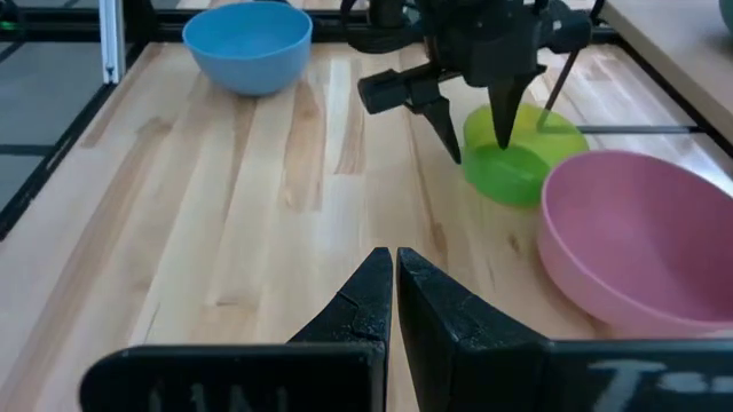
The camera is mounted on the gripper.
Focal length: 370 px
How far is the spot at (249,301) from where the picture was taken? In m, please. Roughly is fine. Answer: About 0.29 meters from the camera.
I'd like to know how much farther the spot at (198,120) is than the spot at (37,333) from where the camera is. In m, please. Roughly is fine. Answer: The spot at (198,120) sits 0.16 meters further back.
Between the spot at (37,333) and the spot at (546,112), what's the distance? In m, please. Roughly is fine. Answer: Straight line: 0.49 meters.
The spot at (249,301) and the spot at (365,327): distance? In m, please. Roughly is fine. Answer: Looks like 0.25 meters.
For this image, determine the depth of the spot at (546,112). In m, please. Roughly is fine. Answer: It's 0.40 meters away.
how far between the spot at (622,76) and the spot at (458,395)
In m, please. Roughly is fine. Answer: Close to 0.61 meters.
